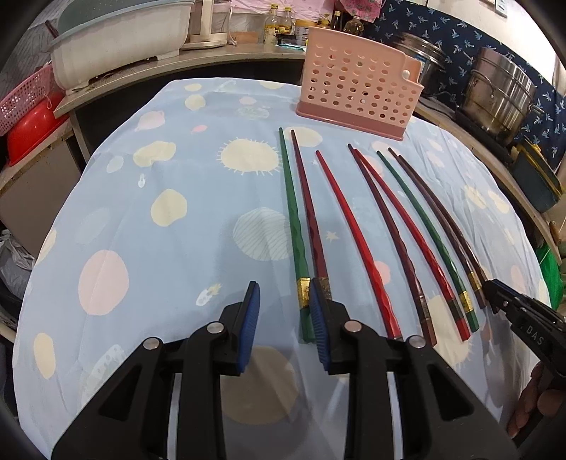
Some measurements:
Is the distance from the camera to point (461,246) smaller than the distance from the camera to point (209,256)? no
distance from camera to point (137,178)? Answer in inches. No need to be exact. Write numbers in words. seven inches
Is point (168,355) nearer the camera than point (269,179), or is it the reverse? point (168,355)
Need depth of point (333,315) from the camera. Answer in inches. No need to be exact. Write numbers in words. three inches
